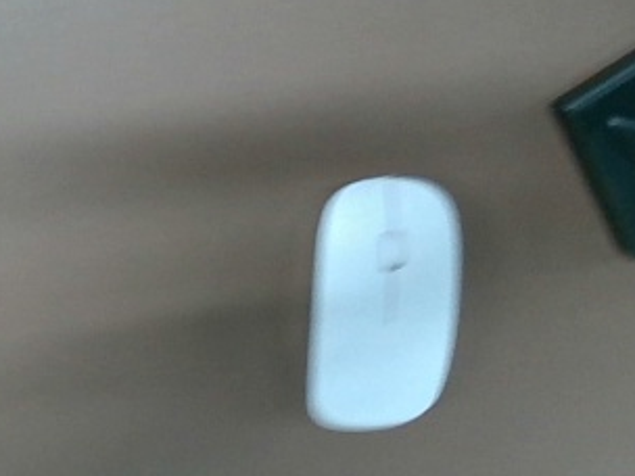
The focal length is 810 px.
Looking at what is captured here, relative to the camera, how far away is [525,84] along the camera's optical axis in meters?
0.349

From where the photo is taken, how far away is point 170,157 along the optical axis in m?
0.322

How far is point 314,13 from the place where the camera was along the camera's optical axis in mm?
320

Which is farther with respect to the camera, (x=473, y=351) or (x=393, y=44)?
(x=473, y=351)

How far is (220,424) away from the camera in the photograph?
0.362m

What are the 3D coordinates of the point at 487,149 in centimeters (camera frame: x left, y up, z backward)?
(-7.0, 3.7, -35.3)

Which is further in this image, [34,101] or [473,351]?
[473,351]

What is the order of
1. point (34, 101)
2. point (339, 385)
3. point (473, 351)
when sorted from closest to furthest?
point (34, 101) < point (339, 385) < point (473, 351)

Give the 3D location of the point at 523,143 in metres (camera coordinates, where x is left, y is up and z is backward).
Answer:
(-0.086, 0.040, -0.356)

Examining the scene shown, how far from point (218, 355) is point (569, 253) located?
16.3cm

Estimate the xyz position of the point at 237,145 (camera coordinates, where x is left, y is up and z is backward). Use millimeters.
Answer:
(33, 38, -327)

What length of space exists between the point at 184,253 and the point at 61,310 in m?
0.057

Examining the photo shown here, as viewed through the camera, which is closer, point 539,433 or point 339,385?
point 339,385

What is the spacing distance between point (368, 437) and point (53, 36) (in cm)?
22.5

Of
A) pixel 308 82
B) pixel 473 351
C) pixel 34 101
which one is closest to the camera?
pixel 34 101

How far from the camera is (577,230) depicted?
37.4cm

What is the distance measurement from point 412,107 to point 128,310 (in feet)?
0.476

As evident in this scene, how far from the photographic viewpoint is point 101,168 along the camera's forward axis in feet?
1.040

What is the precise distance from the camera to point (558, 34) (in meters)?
0.346

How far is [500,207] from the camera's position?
36.3cm

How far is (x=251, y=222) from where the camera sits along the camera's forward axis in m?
0.338

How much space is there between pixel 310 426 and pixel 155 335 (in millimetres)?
85

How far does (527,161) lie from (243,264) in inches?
5.07
